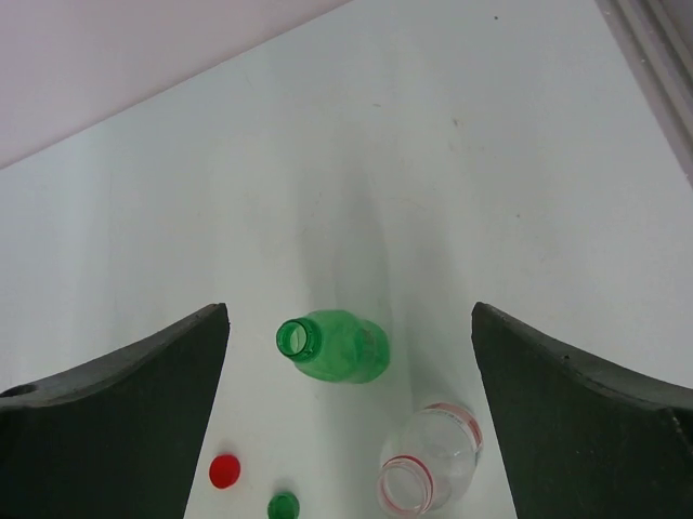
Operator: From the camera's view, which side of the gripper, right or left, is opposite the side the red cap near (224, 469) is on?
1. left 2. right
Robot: 2. right
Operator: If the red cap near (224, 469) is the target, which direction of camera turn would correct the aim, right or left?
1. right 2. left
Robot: 2. left
